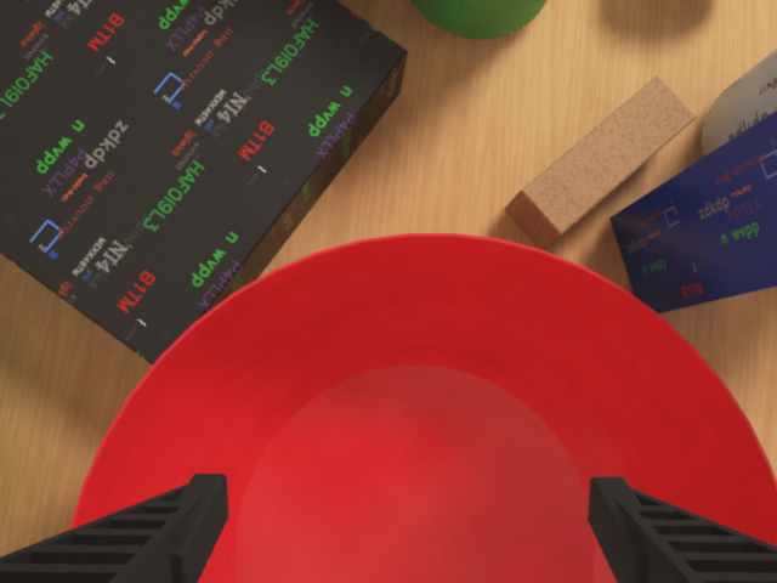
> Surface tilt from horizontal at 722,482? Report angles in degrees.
70°
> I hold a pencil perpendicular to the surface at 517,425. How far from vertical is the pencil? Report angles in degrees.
0°
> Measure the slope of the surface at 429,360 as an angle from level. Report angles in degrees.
39°
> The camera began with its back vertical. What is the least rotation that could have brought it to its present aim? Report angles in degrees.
81°
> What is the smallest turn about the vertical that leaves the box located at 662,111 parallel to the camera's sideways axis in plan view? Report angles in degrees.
41°
